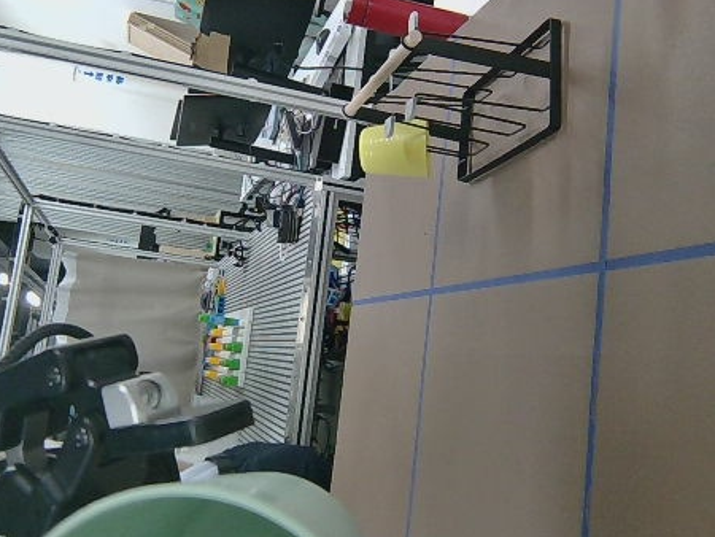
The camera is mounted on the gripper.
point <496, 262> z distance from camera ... 889 mm
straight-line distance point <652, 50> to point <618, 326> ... 247 mm
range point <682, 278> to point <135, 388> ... 453 mm
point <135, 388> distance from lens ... 293 mm
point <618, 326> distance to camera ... 654 mm
